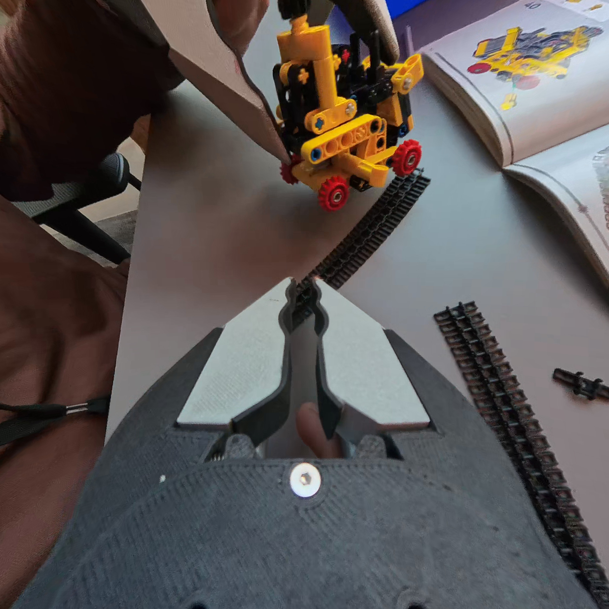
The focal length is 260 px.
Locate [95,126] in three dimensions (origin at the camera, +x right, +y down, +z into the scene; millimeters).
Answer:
(-204, -174, 250)

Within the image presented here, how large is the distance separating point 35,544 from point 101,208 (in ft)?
5.69

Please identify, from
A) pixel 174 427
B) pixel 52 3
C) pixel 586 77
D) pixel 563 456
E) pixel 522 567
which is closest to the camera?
pixel 522 567

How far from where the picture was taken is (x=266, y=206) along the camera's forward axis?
192 mm

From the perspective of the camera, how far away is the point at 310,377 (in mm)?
148

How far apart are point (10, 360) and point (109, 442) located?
0.750ft

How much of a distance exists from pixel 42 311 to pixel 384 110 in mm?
303

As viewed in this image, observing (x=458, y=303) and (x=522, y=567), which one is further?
(x=458, y=303)

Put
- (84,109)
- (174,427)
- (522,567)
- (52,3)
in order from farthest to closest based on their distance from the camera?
1. (84,109)
2. (52,3)
3. (174,427)
4. (522,567)

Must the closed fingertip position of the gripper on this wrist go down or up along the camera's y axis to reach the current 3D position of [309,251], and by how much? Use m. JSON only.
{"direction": "up", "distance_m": 0.021}

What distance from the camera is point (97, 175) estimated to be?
0.35 meters

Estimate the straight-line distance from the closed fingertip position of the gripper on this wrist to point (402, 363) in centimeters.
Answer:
8.5

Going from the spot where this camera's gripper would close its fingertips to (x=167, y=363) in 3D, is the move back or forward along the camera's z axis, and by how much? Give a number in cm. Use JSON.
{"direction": "forward", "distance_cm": 2.4}

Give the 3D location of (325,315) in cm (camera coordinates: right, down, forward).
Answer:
(0.9, 0.4, 10.3)

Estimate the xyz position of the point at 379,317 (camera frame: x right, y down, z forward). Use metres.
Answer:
(0.043, 0.007, 0.147)

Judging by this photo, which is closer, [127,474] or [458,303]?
[127,474]

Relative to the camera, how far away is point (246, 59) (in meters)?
0.25

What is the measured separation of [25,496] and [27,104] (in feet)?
1.06

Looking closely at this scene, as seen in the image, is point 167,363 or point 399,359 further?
point 167,363

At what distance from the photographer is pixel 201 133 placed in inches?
9.25

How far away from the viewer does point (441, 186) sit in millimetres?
159

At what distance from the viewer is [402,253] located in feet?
0.51

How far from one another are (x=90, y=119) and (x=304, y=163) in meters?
0.25

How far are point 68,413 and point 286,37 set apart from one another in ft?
0.97

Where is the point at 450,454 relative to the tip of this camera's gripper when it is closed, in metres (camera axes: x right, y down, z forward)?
(0.033, 0.048, -0.095)

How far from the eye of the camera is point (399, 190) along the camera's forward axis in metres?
0.16

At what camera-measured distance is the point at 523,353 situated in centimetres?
12.4
